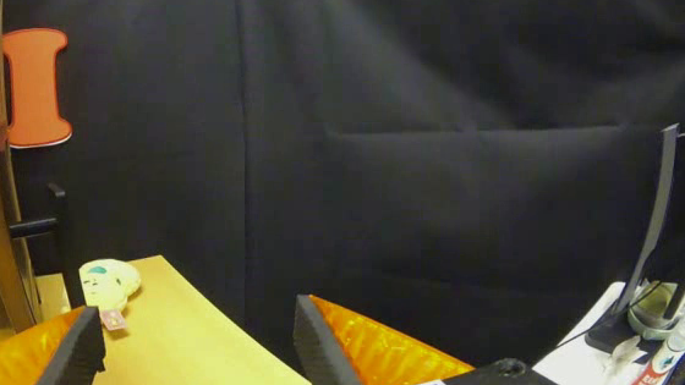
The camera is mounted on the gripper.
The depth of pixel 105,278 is 70.3 cm.
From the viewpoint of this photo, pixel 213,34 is 100.6 cm away.
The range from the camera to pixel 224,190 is 114.4 cm.
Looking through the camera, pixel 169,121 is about 98.1 cm away.
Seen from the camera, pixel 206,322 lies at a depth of 71.4 cm.
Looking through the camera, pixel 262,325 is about 124.5 cm away.
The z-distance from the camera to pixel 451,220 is 80.1 cm.
